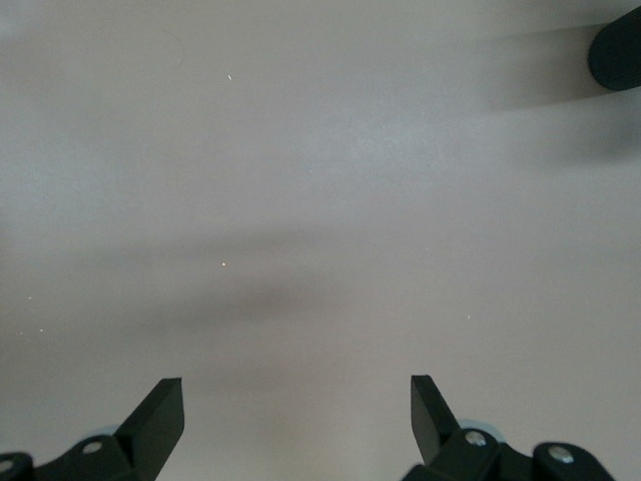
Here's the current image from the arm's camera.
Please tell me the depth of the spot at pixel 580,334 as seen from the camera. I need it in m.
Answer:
0.616
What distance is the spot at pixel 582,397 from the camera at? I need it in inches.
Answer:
25.0
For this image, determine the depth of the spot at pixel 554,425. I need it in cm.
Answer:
64.3
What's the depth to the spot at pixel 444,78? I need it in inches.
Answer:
21.9
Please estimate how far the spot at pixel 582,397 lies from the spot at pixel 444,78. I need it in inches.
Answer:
22.0
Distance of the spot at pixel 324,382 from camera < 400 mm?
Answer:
no
